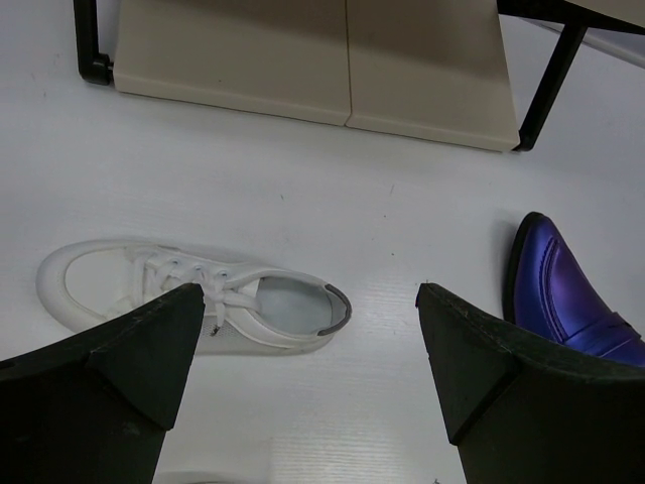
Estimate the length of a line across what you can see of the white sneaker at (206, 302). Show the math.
Real span: about 22.9 cm
Edge pixels: (37, 273), (342, 326)
Span in pixels = sqrt((342 - 37)^2 + (326 - 273)^2) = 310 px
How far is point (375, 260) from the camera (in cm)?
41.8
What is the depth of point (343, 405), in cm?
37.2
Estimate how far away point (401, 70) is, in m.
0.46
